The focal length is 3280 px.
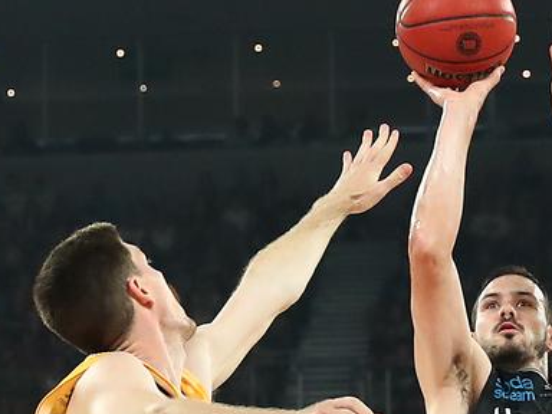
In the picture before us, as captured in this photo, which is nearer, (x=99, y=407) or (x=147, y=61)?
(x=99, y=407)

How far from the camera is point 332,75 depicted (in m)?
36.2

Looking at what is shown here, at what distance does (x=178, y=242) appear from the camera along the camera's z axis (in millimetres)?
36336

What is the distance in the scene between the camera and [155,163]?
37.6m

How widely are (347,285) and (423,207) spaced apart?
2597cm

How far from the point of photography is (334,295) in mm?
35645

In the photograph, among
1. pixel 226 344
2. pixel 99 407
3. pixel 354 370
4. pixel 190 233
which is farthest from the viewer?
pixel 190 233

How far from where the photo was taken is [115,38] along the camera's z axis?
3693 centimetres

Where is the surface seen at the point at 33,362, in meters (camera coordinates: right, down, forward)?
(-2.40, 1.55, 32.54)

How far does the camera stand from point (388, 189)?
10793 millimetres

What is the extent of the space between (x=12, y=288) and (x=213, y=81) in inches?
136

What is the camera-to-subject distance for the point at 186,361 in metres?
9.64

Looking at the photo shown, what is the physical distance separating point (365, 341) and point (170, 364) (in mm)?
26126

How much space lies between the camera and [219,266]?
3573 centimetres

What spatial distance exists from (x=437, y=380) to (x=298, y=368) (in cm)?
2055

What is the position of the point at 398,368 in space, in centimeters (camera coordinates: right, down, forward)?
(115, 152, 3071)

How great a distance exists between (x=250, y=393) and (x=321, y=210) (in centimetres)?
1787

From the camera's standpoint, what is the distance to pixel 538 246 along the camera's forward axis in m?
34.8

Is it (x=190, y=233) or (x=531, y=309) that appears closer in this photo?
(x=531, y=309)

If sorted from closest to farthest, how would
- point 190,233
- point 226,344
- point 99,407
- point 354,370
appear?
point 99,407
point 226,344
point 354,370
point 190,233

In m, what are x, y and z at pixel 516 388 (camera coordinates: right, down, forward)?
(0.77, 0.58, 10.48)

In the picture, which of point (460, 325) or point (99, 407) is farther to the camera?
point (460, 325)

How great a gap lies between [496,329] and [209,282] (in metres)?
24.7
